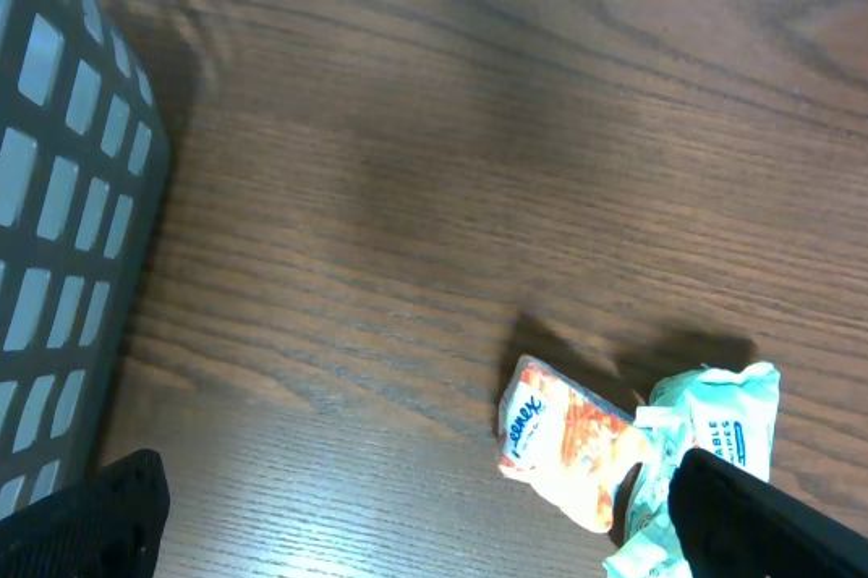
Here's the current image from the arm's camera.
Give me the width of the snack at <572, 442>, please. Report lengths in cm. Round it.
~6 cm
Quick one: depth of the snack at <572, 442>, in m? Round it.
~0.22 m
